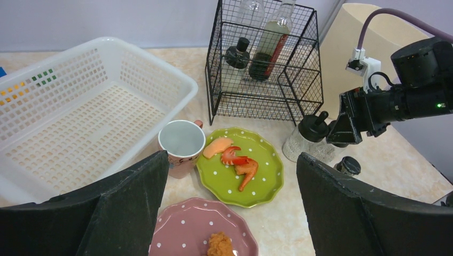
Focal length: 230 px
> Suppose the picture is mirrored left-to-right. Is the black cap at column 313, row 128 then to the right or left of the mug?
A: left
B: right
A
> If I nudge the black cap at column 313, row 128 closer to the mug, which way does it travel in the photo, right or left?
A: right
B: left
B
